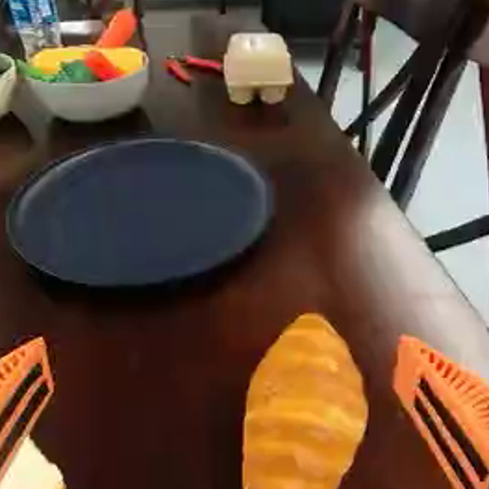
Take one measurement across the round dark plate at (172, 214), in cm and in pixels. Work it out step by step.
Real span ~ 24.9 cm
Edge pixels: (6, 214), (271, 214)
Span in pixels = 271 - 6 = 265 px
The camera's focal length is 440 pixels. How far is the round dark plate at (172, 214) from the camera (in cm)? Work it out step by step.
Distance = focal length * real span / span in pixels = 440 * 24.9 / 265 = 41.3 cm
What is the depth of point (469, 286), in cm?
138.1
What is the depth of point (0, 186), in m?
0.48
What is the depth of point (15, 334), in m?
0.33
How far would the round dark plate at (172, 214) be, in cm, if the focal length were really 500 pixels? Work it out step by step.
Distance = focal length * real span / span in pixels = 500 * 24.9 / 265 = 47.0 cm
